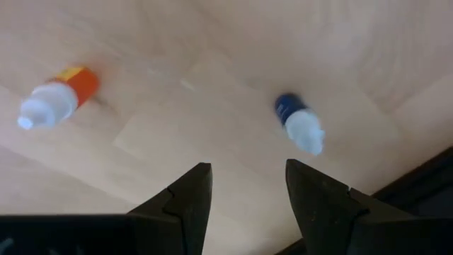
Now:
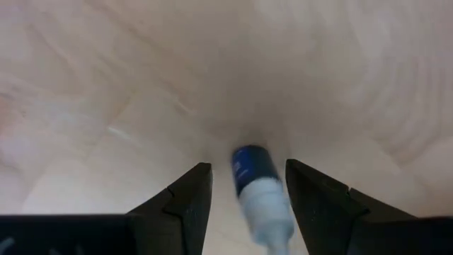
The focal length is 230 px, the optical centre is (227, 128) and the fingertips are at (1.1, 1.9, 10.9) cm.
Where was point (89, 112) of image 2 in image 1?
[166, 68]
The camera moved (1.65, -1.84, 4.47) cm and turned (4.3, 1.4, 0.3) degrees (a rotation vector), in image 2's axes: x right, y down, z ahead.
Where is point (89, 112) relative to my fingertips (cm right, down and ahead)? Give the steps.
Match in image 1: (166, 68)
Lens distortion: small
Without the rotation = (166, 68) rotated by (-4.3, -1.4, -0.3) degrees = (161, 86)
Shift in x = 161 − 89 = 72 px
Pixels from centre = 161 − 227 = -66 px
Depth = (focal length × move right − pixels from centre × move ahead) / shift = (230 × 1.65 − (-66) × 4.47) / 72 = (379.5 − (-295.02)) / 72 = 674.52 / 72 = 9.4 cm
Right of the camera = (x − centre x) × depth / focal length = (89 − 227) × 9.4 / 230 = -5.6 cm
Down from the camera = (y − centre y) × depth / focal length = (112 − 128) × 9.4 / 230 = -0.7 cm
Offset = (right, down, depth) − fingertips = (-5.6, -0.7, 9.4) − (1.1, 1.9, 10.9) = (-6.7, -2.6, -1.5) cm
Between the fingers? no
